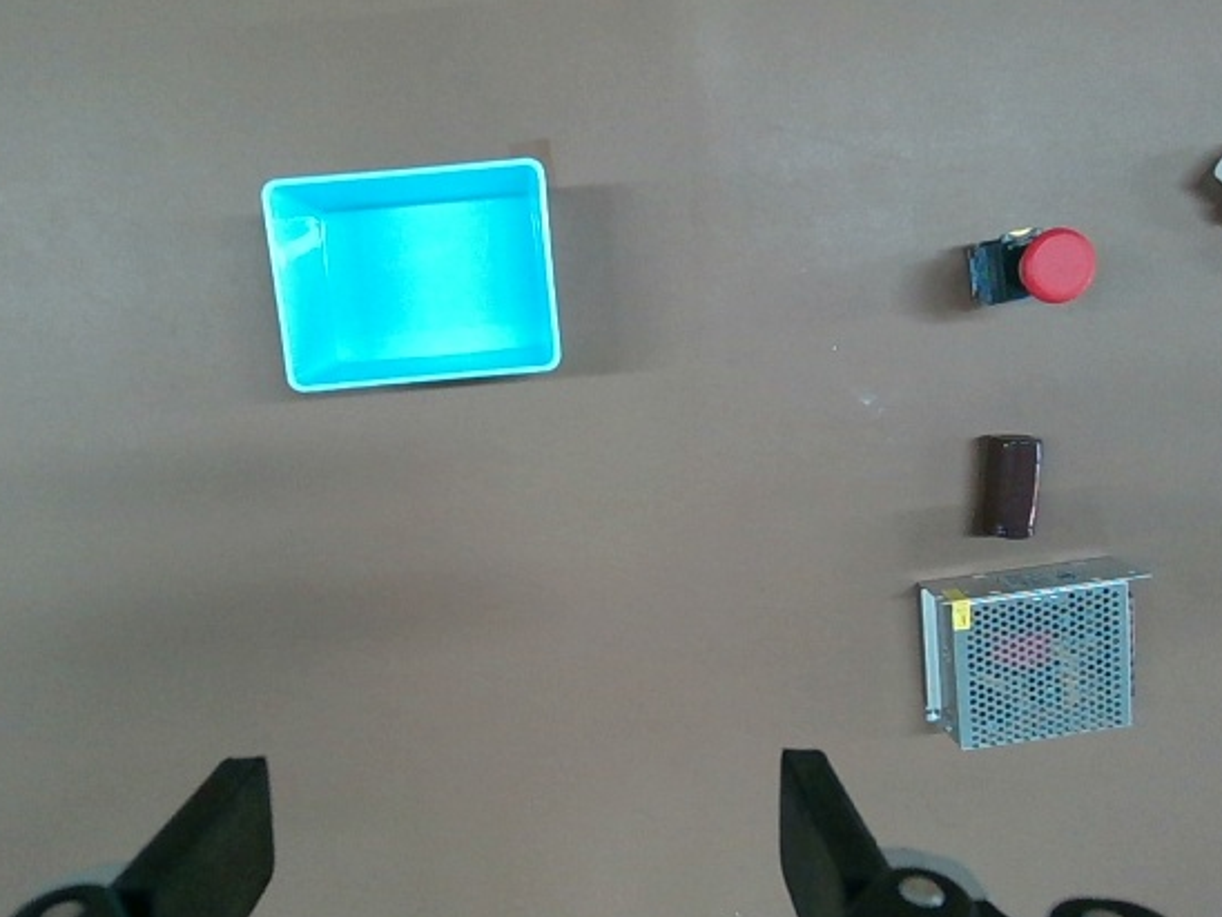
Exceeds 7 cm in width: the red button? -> No.
